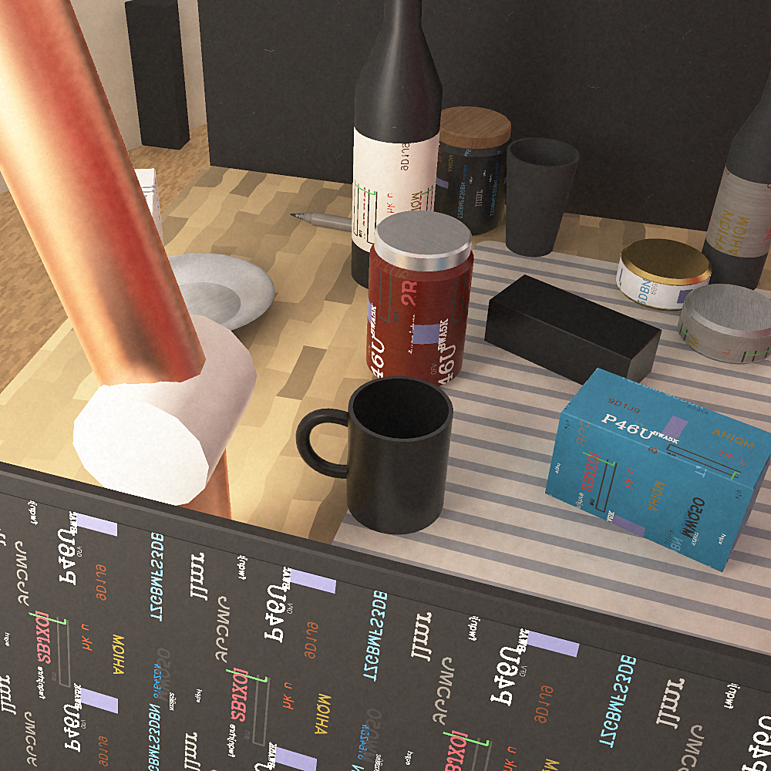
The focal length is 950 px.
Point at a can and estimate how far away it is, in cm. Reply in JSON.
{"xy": [661, 273], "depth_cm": 87.5}
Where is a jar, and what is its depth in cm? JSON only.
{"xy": [419, 296], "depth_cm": 71.4}
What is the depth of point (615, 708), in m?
0.324
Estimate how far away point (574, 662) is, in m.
0.322
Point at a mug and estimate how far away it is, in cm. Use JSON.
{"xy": [385, 466], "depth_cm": 61.0}
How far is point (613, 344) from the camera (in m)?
0.763
